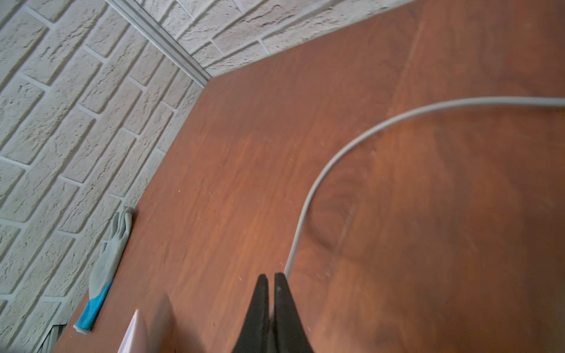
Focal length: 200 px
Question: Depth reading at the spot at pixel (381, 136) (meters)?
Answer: Maybe 0.16 m.

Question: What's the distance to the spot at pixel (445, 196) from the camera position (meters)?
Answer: It's 0.12 m away.

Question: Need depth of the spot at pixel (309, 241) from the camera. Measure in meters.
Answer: It's 0.16 m away.

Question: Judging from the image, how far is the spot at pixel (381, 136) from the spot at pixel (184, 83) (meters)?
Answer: Just about 0.62 m.

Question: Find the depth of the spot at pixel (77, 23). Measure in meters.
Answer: Around 0.45 m.

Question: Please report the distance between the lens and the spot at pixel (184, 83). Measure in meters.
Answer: Close to 0.62 m.

